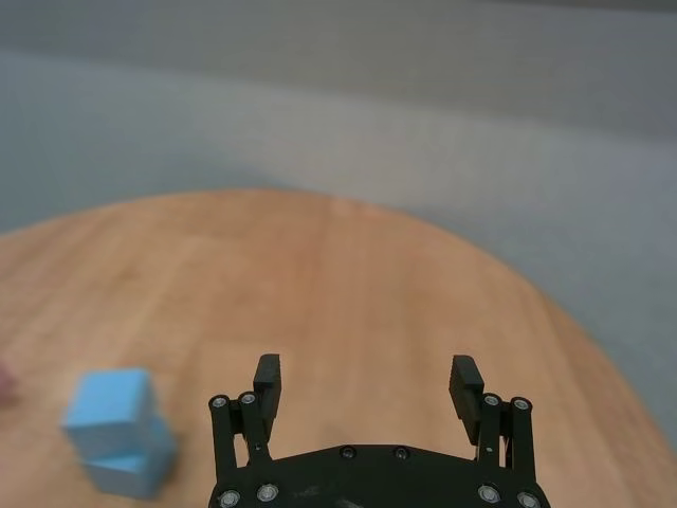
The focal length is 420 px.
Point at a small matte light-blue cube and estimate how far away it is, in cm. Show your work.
Pixel: (111, 410)
Edge pixels: (105, 370), (112, 455)
Apparent size = √((112 − 105)² + (455 − 370)²) = 85 px
Actual size ≈ 4.0 cm
Depth = focal length × actual size / apparent size = 420 × 4.0 / 85 = 19.8 cm
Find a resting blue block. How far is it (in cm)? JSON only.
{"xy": [134, 475], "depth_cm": 20.1}
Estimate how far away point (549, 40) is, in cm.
34.4
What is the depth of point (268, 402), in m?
0.143
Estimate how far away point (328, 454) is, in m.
0.113
